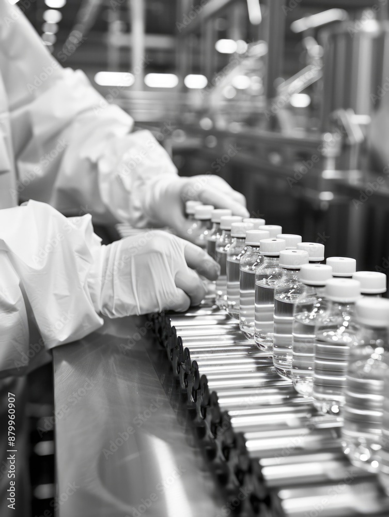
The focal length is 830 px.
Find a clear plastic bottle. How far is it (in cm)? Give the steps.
Position in the image: (335, 343)
Edge pixels: (325, 411), (344, 278)
Size in the image = sqrt((344 - 325)**2 + (411 - 278)**2) = 134 px
Real size ~ 10.7 cm
Distance from the camera = focal length * real size / size in the image = 830 * 10.7 / 134 = 66.3 cm
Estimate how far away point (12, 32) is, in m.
1.344
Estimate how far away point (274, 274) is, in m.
0.789
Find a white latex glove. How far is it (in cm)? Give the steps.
Position in the image: (151, 274)
Edge pixels: (94, 284), (217, 264)
Size in the image = sqrt((217 - 94)**2 + (284 - 264)**2) = 125 px
Real size ~ 13.6 cm
Distance from the camera = focal length * real size / size in the image = 830 * 13.6 / 125 = 90.3 cm
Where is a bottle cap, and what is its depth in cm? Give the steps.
Position in the image: (343, 290)
Edge pixels: (325, 289), (360, 290)
Size in the image = sqrt((360 - 325)**2 + (290 - 289)**2) = 35 px
Real size ~ 2.7 cm
Distance from the camera = focal length * real size / size in the image = 830 * 2.7 / 35 = 64.0 cm
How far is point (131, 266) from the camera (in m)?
0.908
